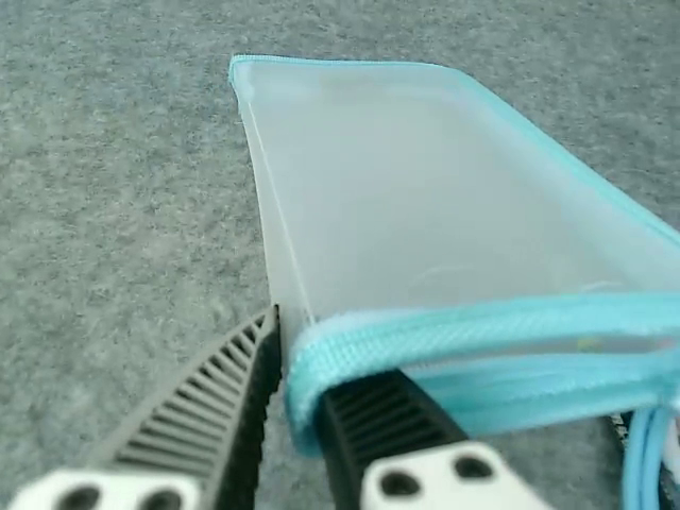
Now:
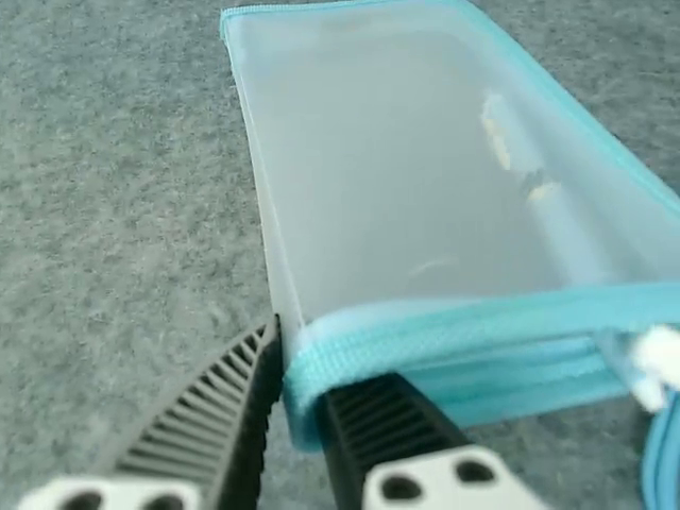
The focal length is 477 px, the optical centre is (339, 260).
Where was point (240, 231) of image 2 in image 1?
[254, 237]
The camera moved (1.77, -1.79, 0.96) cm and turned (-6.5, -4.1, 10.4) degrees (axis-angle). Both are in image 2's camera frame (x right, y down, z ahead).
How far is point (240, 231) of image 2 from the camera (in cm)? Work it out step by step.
Match in image 1: (254, 237)
Lens distortion: small
With the camera's turn undone = (254, 237) rotated by (6.5, 4.1, -10.4) degrees = (280, 196)
Disparity in x = 280 - 240 = 40 px
Pixels from centre = 280 - 339 = -59 px
Depth = (focal length * move right - pixels from centre * move ahead) / disparity = (477 * 1.77 - (-59) * 0.96) / 40 = (844.29 - (-56.64)) / 40 = 900.93 / 40 = 22.5 cm
